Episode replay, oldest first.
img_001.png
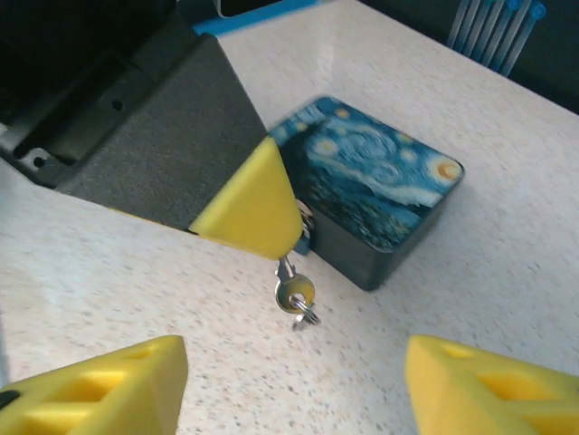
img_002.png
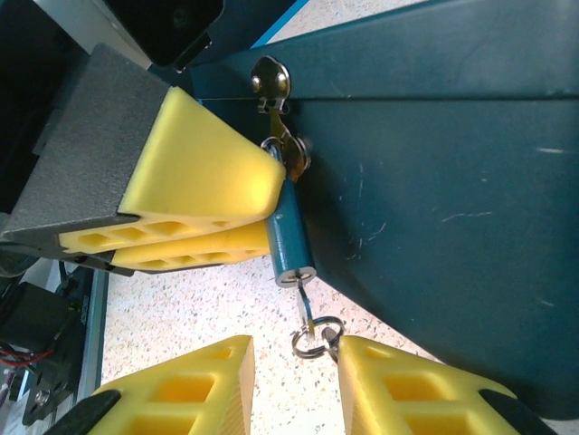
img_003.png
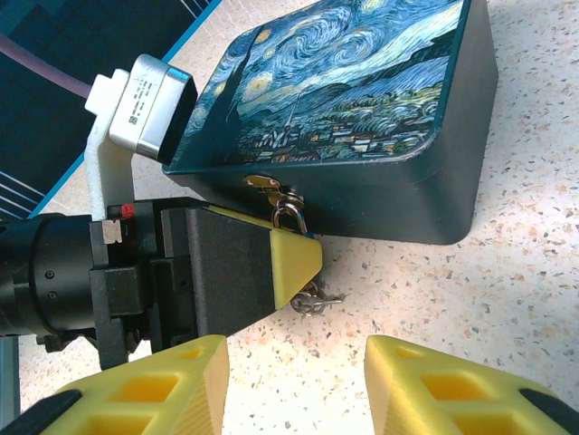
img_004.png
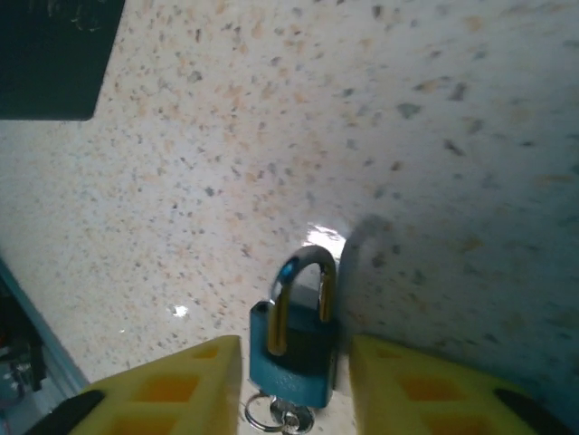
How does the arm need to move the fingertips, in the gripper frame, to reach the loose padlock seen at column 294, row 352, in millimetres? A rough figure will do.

0 left, then 1 up, then 1 back

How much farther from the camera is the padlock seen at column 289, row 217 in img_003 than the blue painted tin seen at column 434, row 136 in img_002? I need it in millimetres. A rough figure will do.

126

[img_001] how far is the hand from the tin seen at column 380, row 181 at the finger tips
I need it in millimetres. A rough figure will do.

238

